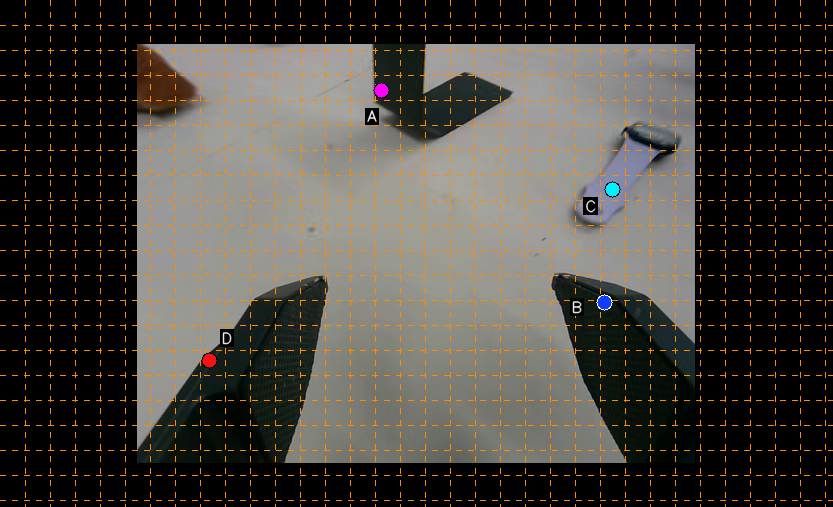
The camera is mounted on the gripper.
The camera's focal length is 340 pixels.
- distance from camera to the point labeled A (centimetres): 24.7
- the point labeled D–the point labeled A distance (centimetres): 22.9
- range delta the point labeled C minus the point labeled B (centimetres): 14.8
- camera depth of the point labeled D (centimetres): 6.6
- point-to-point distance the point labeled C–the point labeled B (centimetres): 18.2
